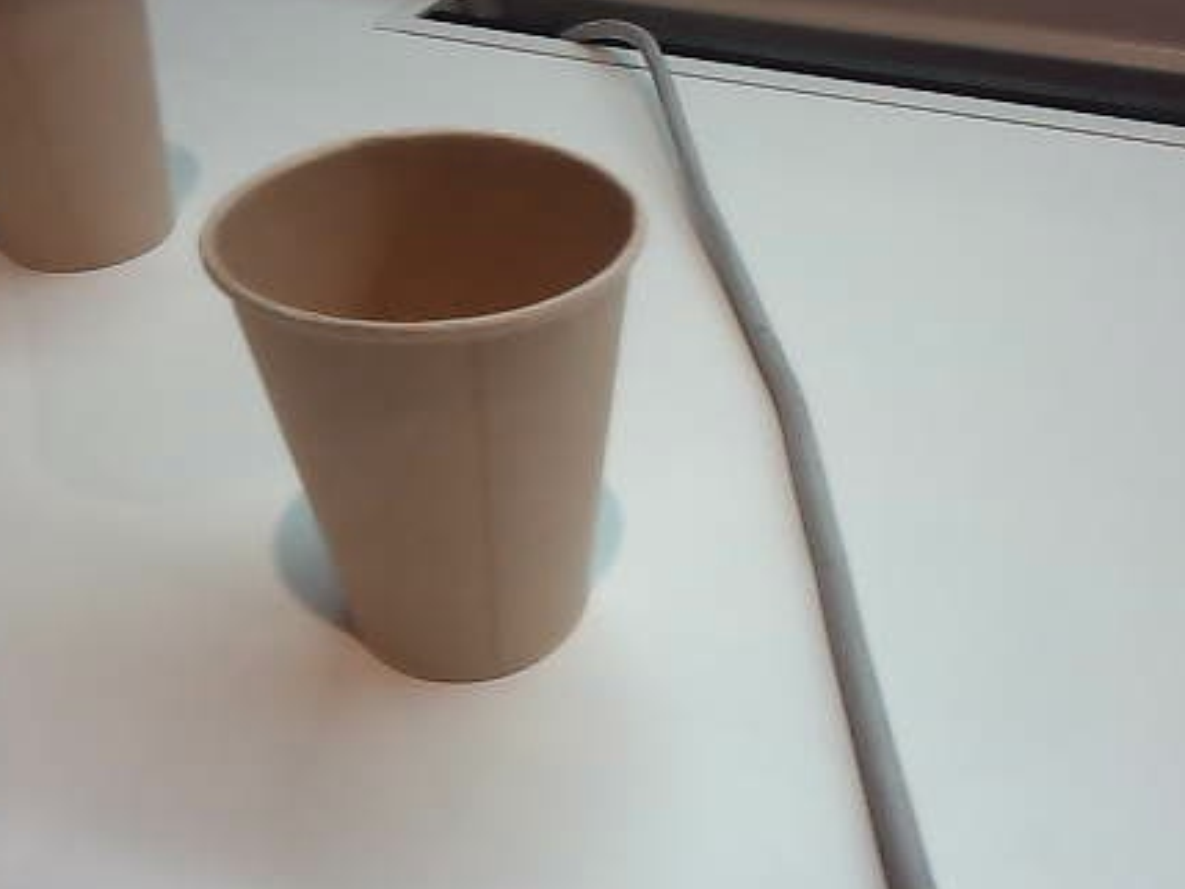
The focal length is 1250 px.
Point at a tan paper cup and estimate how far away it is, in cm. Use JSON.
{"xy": [426, 282], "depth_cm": 26.4}
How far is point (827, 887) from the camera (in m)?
0.223
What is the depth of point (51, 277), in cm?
38.8
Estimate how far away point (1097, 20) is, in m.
0.541
